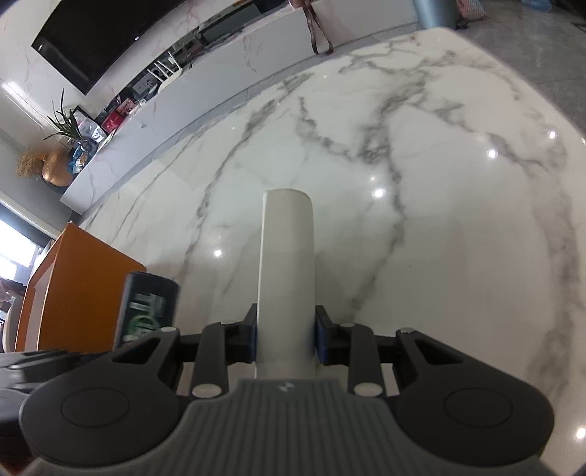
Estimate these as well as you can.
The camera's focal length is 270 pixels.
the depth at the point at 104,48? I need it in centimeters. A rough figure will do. 105
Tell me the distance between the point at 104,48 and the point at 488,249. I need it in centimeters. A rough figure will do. 198
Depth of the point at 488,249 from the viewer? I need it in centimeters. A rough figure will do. 14
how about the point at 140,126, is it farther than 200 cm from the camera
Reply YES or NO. NO.
